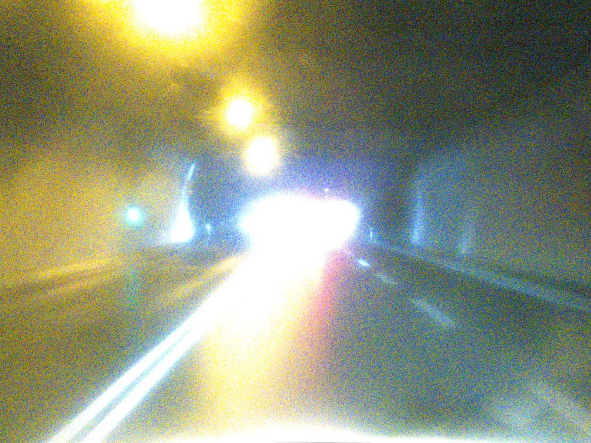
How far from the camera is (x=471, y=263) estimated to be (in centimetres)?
1916

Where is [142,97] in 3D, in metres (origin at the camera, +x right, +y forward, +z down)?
(-4.73, 18.60, -3.65)

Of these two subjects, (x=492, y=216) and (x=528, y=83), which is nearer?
(x=528, y=83)

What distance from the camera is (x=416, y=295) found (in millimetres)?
12215

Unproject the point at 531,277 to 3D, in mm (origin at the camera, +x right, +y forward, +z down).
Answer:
(5790, 14391, 1317)

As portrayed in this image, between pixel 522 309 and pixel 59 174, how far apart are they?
42.9 feet

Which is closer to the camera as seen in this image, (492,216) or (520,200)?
(520,200)

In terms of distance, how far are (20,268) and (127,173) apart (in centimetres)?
928

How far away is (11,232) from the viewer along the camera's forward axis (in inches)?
570

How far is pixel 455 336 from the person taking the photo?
26.2 feet

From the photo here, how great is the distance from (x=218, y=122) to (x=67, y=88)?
7.77 metres

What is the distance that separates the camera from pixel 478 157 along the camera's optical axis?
22548 millimetres

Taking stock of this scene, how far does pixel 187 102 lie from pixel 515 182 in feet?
35.9

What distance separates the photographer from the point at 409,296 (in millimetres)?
12005

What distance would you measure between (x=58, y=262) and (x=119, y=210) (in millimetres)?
6177

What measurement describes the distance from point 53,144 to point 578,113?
13.5 metres

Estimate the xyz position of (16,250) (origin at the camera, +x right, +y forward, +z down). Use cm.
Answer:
(-670, 1464, 65)

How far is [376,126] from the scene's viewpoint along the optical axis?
2200 cm

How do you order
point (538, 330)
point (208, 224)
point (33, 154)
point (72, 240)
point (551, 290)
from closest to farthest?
point (538, 330), point (551, 290), point (33, 154), point (72, 240), point (208, 224)

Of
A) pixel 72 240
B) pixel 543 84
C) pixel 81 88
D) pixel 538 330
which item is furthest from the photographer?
pixel 72 240

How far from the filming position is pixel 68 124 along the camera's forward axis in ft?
56.3

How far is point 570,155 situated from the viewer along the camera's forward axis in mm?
15227

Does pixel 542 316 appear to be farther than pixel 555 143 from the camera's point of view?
No
